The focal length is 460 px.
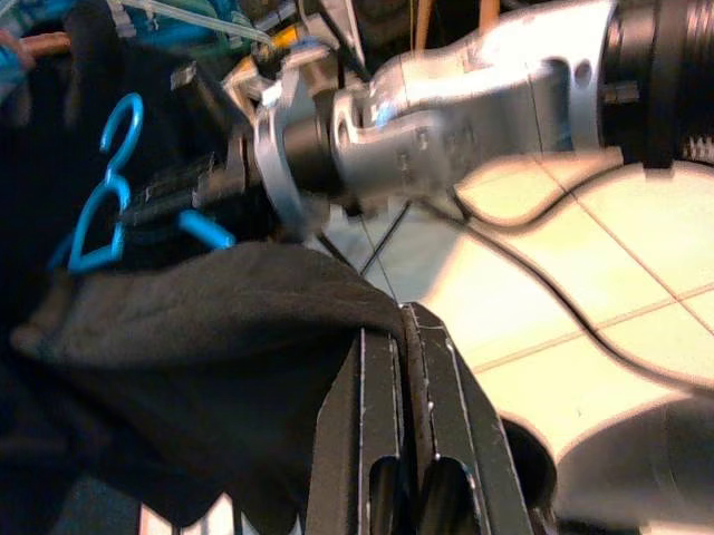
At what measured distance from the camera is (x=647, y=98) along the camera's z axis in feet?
0.55

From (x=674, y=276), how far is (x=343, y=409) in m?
1.16

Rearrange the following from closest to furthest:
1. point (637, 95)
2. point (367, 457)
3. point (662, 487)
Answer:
point (367, 457) < point (637, 95) < point (662, 487)

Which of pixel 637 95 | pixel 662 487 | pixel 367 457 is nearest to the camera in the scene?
pixel 367 457

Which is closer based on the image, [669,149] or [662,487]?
[669,149]

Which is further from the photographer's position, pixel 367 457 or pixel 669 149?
pixel 669 149

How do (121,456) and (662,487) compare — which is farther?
(662,487)

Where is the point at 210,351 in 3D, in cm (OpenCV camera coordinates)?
(-3.5, 2.0, 10.6)

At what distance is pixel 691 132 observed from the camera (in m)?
0.17

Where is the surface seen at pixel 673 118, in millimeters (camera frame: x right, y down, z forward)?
(118, -56, 169)

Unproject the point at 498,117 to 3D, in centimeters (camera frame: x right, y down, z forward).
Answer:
(5.8, -6.3, 19.0)

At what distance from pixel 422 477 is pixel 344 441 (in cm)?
1.2

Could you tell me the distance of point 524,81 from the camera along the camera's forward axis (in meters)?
0.18

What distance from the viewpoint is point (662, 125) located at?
0.17 m

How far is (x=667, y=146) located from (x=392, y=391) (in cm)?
17.0

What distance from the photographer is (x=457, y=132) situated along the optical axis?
19.6 cm

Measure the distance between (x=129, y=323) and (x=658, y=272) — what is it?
3.763 feet

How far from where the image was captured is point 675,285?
0.98 meters

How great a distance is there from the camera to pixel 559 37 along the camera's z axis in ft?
0.58

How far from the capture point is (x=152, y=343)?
11.9 cm

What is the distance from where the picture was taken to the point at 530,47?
0.18 meters

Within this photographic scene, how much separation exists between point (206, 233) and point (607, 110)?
18.0 centimetres

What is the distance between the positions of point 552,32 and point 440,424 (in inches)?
6.89
